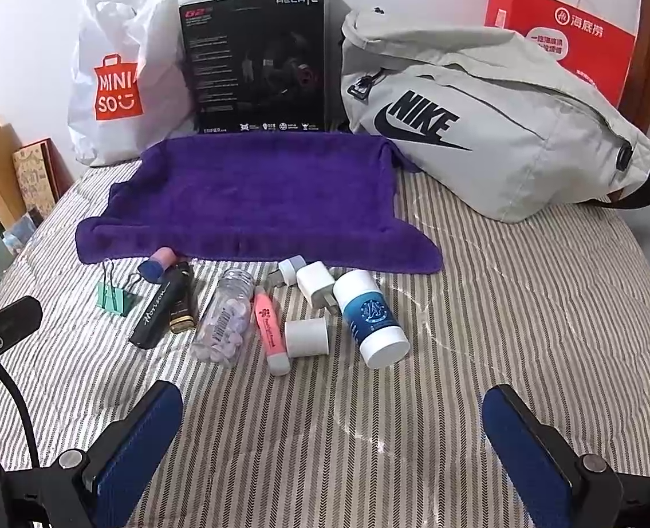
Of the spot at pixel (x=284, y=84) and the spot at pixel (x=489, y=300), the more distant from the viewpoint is the spot at pixel (x=284, y=84).
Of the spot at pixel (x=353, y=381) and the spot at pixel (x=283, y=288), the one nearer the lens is the spot at pixel (x=353, y=381).
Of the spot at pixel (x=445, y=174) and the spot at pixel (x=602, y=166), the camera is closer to the spot at pixel (x=602, y=166).
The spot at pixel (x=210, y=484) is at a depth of 7.8 inches.
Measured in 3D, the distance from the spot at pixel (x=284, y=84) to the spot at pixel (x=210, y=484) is 19.4 inches.
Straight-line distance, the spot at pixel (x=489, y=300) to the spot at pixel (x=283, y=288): 7.5 inches.
